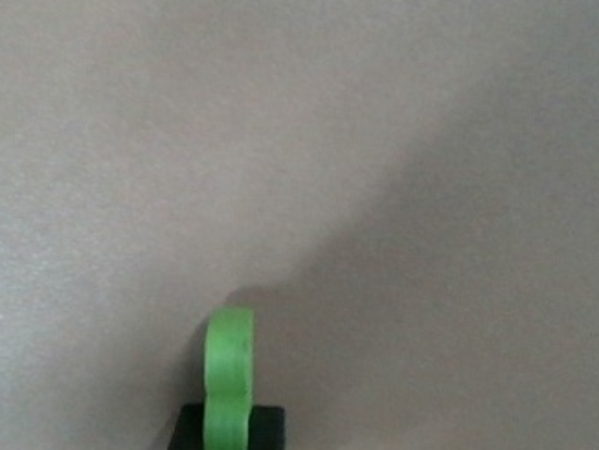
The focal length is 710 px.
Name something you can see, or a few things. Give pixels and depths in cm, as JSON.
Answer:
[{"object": "green letter", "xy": [226, 386], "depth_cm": 14.3}]

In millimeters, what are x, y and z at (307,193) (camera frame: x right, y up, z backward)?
(2, 7, -158)

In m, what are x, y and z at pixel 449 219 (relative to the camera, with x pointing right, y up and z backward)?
(0.034, 0.001, -0.161)

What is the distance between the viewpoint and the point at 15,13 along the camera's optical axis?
0.148 meters

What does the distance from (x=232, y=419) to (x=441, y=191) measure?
0.067 metres

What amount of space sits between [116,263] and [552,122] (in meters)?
0.102

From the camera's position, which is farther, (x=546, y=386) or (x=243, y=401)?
(x=546, y=386)

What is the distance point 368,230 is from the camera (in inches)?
6.30

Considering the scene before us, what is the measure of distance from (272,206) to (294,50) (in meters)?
0.034

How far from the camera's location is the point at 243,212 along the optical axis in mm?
157

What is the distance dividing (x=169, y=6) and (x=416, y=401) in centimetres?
10.4

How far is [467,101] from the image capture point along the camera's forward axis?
0.158 meters

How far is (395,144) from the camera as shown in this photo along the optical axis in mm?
158

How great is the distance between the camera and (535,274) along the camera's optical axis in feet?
0.539

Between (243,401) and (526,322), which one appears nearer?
(243,401)

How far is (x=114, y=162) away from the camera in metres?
0.154

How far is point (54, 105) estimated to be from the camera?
0.151m
